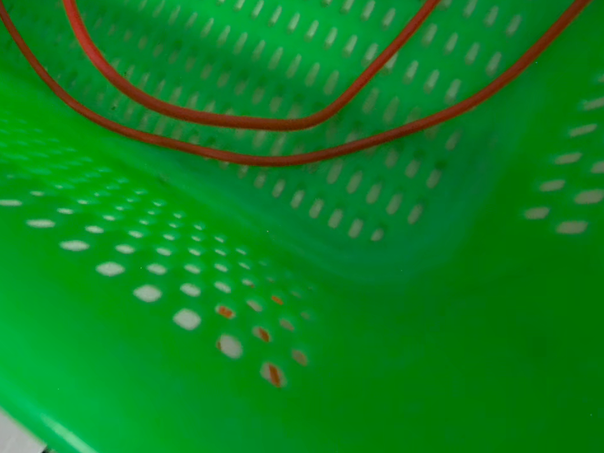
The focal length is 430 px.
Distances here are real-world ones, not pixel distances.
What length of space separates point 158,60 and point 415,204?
0.322 feet

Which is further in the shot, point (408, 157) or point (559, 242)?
point (408, 157)

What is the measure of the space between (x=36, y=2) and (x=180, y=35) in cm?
6.3

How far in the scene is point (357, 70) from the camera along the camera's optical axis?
0.150 metres

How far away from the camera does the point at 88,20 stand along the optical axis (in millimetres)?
148

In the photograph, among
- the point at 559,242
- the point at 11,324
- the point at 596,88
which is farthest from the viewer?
the point at 596,88

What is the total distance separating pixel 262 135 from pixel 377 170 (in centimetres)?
3.8

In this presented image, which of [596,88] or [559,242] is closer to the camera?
[559,242]

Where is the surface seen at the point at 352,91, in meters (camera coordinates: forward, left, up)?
(0.144, -0.014, 0.039)

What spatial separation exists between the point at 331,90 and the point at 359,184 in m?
0.030

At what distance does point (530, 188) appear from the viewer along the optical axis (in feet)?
0.437

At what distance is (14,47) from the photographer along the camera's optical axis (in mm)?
145

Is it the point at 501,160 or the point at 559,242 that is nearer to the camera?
the point at 559,242

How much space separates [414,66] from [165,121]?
0.083 m

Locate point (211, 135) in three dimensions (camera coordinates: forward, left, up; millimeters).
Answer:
(146, 32, 30)

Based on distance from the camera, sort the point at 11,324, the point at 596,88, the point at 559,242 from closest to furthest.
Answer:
1. the point at 11,324
2. the point at 559,242
3. the point at 596,88

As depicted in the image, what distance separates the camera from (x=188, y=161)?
14.5 cm

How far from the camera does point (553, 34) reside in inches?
5.83

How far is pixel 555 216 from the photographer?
0.120 m

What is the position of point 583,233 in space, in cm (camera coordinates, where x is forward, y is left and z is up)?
(11.0, -5.6, -0.1)

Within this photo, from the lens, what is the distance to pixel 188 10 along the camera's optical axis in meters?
0.150

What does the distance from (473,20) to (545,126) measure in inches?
1.48

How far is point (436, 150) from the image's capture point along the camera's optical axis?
0.148 meters
